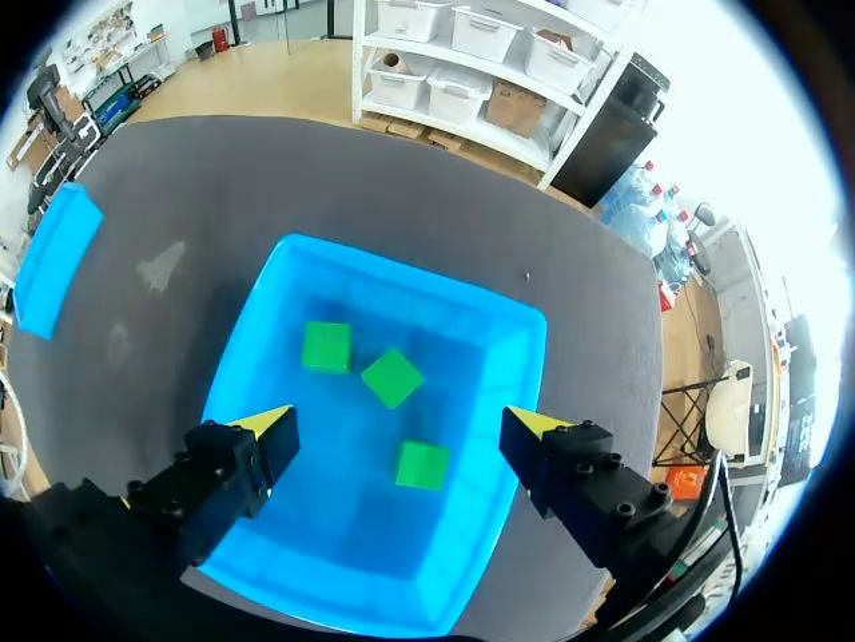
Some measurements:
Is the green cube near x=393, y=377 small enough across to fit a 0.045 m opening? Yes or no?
yes
